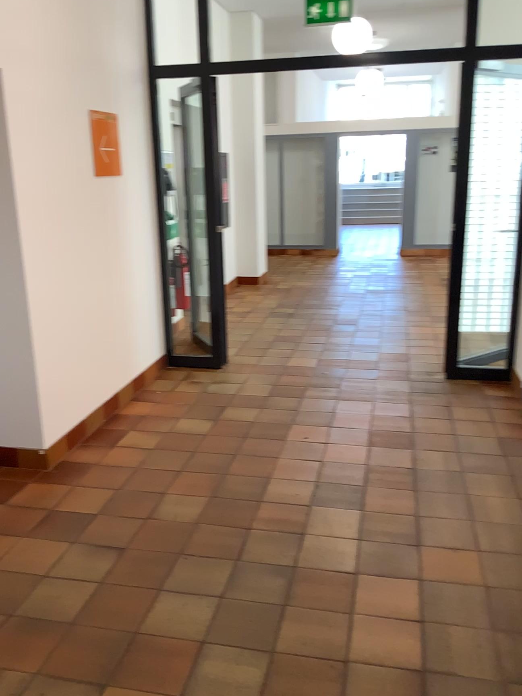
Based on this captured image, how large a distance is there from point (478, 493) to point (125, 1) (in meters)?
3.90

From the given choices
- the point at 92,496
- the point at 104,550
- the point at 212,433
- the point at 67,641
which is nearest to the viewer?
the point at 67,641

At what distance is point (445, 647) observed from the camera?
87.8 inches

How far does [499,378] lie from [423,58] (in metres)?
2.39

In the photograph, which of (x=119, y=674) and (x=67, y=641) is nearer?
(x=119, y=674)

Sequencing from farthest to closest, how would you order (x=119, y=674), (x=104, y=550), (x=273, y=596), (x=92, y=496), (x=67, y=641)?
(x=92, y=496) > (x=104, y=550) > (x=273, y=596) > (x=67, y=641) > (x=119, y=674)

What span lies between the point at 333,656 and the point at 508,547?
3.37ft

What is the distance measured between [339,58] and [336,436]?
2.73 metres

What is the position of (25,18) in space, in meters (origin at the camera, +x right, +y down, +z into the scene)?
(-1.19, -1.67, 3.19)

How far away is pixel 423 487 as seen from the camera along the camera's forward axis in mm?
3305

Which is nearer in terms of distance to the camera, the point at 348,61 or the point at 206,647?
the point at 206,647

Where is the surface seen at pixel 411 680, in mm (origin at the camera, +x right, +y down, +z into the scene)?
(485, 1068, 2097)

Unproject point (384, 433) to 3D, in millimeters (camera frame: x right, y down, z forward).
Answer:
(761, 522, 3967)

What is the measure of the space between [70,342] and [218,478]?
48.2 inches

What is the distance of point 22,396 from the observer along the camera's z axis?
3.54 metres

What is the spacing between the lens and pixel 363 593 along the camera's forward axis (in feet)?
8.25

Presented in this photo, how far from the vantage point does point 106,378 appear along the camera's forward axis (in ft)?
14.3

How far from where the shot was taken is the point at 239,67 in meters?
4.72

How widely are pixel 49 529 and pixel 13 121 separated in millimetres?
1988

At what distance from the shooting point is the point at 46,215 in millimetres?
3479

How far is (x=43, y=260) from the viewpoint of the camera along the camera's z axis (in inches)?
137

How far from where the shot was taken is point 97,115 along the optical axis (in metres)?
4.04
